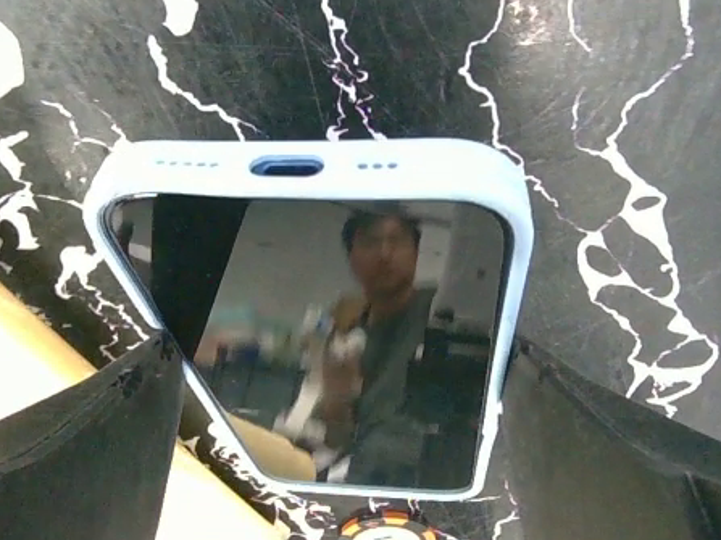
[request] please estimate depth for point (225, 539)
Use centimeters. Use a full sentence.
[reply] In this image, the depth of point (225, 539) is roughly 22.6 cm.
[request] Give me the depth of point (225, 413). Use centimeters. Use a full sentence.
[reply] The camera is separated from point (225, 413) by 16.2 cm.
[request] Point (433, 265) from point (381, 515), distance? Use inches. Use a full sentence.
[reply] Point (433, 265) and point (381, 515) sit about 6.6 in from each other.
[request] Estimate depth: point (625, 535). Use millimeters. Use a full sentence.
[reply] Looking through the camera, point (625, 535) is about 81 mm away.
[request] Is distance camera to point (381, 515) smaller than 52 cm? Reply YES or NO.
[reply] YES
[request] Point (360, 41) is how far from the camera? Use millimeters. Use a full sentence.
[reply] From the viewpoint of this photo, point (360, 41) is 135 mm away.
